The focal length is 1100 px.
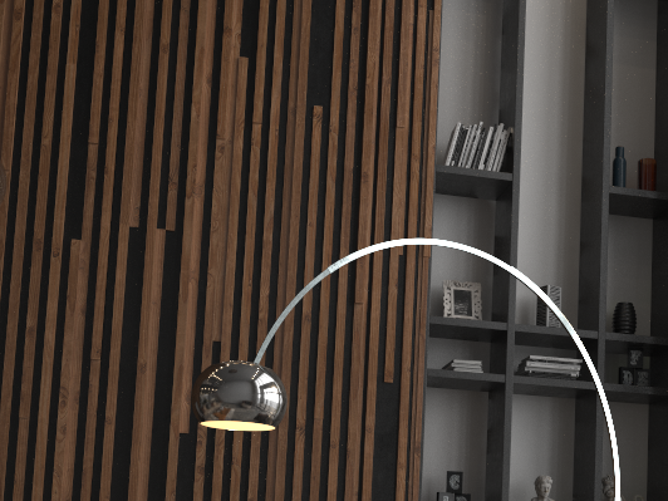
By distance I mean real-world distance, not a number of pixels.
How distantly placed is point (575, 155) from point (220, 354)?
8.07 feet

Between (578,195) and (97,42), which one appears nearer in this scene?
(97,42)

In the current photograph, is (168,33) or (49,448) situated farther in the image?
(168,33)

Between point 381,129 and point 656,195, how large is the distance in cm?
159

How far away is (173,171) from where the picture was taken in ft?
18.4

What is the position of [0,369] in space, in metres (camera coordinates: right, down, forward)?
(-1.53, 0.56, 5.24)

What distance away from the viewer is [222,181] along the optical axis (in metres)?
5.61

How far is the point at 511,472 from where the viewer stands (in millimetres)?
5905

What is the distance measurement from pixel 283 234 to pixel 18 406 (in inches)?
59.0

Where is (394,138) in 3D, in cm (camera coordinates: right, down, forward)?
(32, -56, 581)

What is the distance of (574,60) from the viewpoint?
6.62 m

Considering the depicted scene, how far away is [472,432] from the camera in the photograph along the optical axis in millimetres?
5938

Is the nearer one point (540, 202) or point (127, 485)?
point (127, 485)

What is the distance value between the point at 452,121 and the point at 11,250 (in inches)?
98.6

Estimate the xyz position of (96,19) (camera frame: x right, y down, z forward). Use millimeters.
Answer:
(-1133, -1083, 5768)

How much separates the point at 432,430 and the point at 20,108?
258 cm

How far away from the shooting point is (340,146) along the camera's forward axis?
5.76m

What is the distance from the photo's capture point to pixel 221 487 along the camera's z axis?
17.1 feet

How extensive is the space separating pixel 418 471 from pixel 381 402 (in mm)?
391

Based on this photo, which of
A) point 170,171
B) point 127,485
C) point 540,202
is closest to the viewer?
point 127,485

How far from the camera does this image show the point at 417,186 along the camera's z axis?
18.8 feet

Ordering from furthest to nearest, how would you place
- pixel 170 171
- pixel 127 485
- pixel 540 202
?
pixel 540 202, pixel 170 171, pixel 127 485

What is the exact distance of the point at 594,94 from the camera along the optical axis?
639cm
